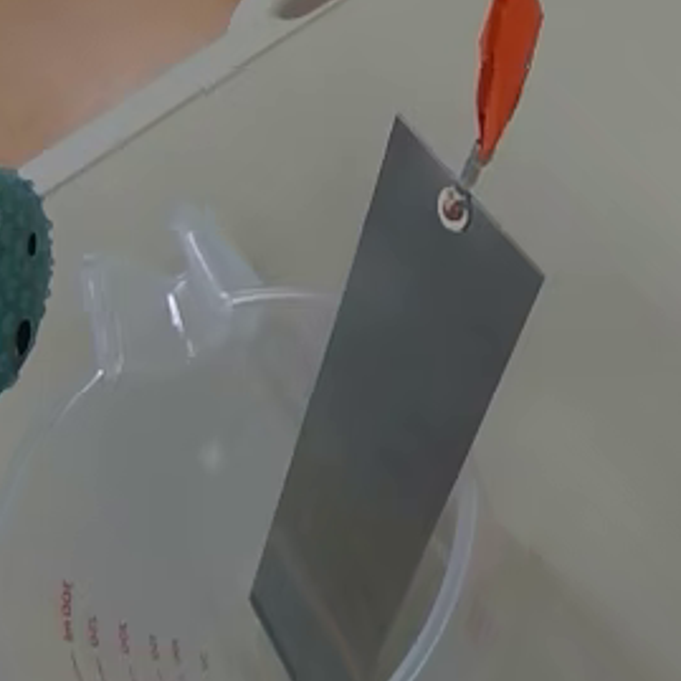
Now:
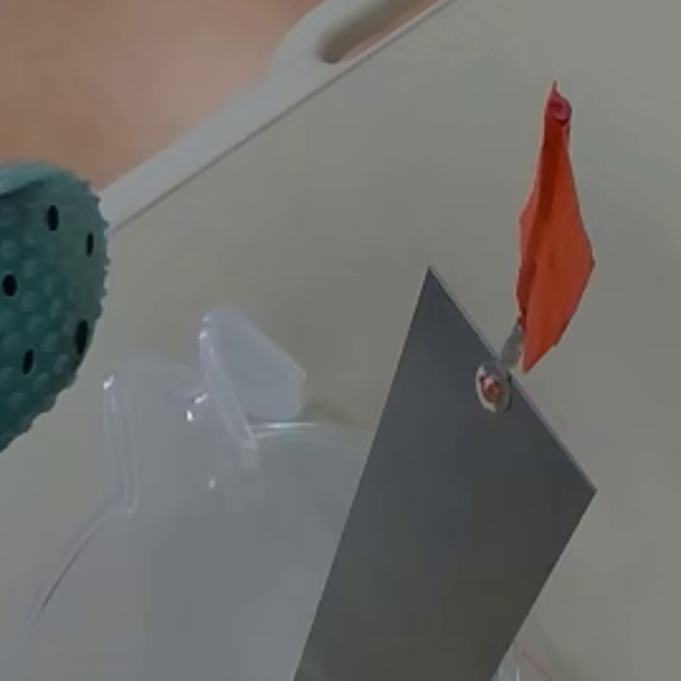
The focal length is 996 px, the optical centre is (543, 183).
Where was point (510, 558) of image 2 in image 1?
[469, 361]
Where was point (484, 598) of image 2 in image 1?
[446, 406]
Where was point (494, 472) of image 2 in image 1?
[455, 285]
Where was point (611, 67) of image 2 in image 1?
[553, 18]
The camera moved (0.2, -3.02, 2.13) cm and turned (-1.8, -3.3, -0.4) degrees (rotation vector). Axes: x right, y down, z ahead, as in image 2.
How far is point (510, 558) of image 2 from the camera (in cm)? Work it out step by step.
Same point in image 1: (469, 361)
Lens distortion: small
Corrected for the turn = (469, 361) rotated by (1.8, 3.3, 0.4) degrees = (526, 328)
Disparity in y = 328 − 558 = -230 px
Pixels from centre = 328 − 183 = 145 px
Depth = (focal length × move down − pixels from centre × move ahead) / disparity = (996 × (-3.02) − 145 × 2.13) / (-230) = (-3007.92 − 308.85) / (-230) = -3316.77 / (-230) = 14.4 cm
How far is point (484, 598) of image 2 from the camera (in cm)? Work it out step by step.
Same point in image 1: (446, 406)
Lens distortion: small
Corrected for the turn = (446, 406) rotated by (1.8, 3.3, 0.4) degrees = (503, 372)
Disparity in y = 372 − 598 = -226 px
Pixels from centre = 372 − 183 = 189 px
Depth = (focal length × move down − pixels from centre × move ahead) / disparity = (996 × (-3.02) − 189 × 2.13) / (-226) = (-3007.92 − 402.57) / (-226) = -3410.49 / (-226) = 15.1 cm
